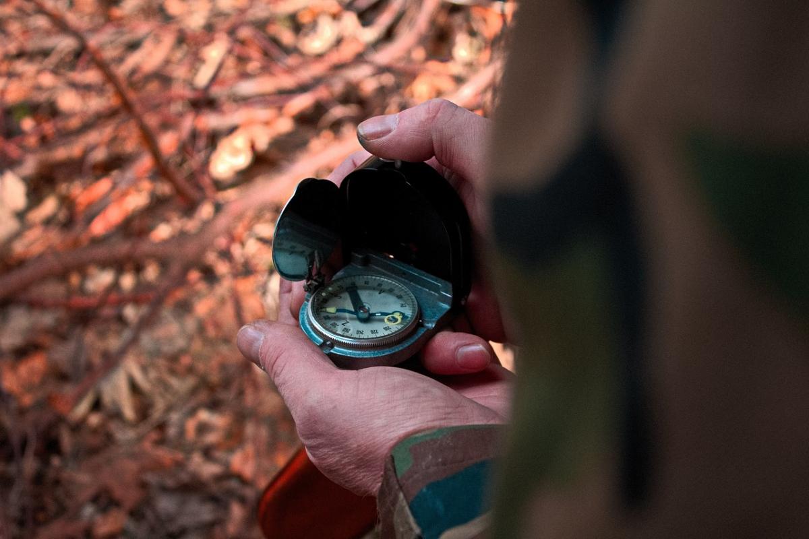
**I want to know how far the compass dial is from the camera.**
0.47 m

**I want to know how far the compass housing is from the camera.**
0.50 m

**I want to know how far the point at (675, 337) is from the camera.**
0.26 m

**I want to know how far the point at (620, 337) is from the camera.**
0.26 m

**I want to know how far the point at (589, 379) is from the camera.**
0.27 m

